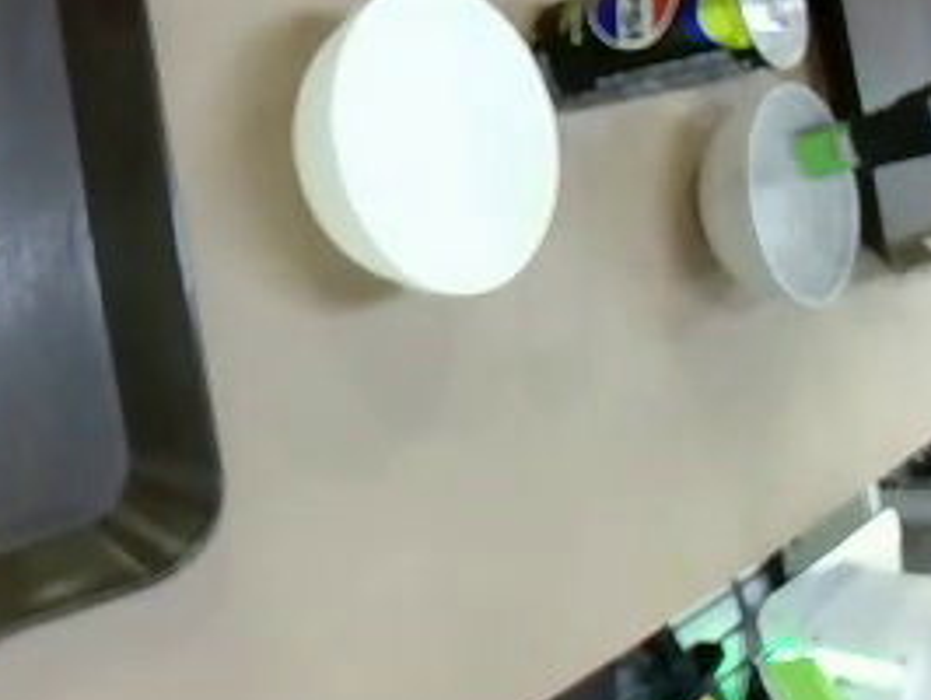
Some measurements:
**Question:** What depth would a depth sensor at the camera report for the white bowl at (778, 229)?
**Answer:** 623mm.

